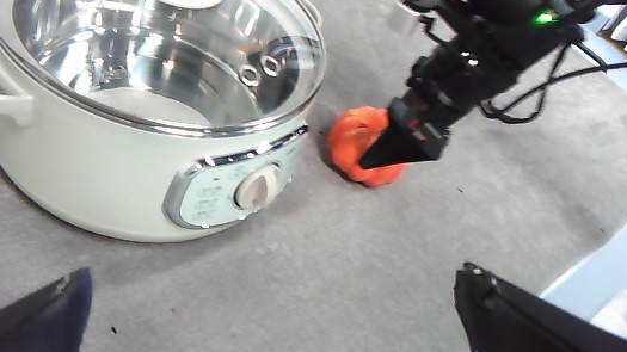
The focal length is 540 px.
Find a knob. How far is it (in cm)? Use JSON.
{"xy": [258, 190], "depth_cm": 38.2}
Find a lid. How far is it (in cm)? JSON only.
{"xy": [157, 47], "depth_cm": 48.7}
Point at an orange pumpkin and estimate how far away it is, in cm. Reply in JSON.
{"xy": [358, 125], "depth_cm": 51.5}
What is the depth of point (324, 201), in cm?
51.4
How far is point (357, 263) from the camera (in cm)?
47.7
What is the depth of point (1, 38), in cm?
32.1
